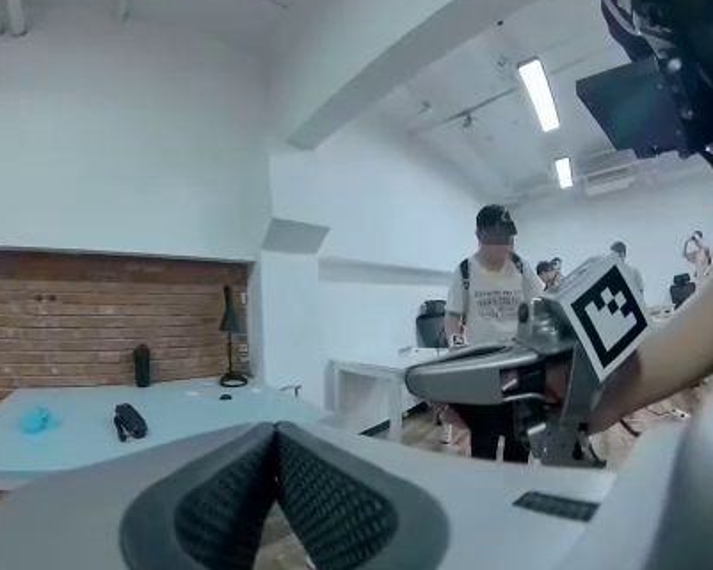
what's the real distance the telephone located at [128, 419] to pixel [425, 231]
Measure in inches. Tell me briefly. About 117.2 inches apart.
Kindly provide the distance between pixel [137, 363] and pixel [153, 217]. Measure in inches. Answer in a sentence. I get 29.1 inches.
What's the length of the vector from pixel [127, 164] to pixel [356, 189]? Measure in inches. Answer in a sentence. It's about 67.8 inches.
camera to the telephone located at [128, 419] distance pls
Measure in inches. Answer in a sentence. The depth is 21.4 inches.
Distance between pixel [249, 162] and pixel [61, 304] please
Measure in inches. Tell me briefly. Somewhere around 53.1 inches.
Can you tell me which is farther away, pixel [61, 304] or pixel [356, 189]? Answer in a sentence. It would be pixel [356, 189].
I want to know how far pixel [249, 162] is from the camera. Measure in inches. Tell me briefly. Maybe 58.9 inches.
From the camera's point of view, which is nearer: pixel [137, 363] or pixel [425, 231]? Tell me briefly. Closer: pixel [137, 363]
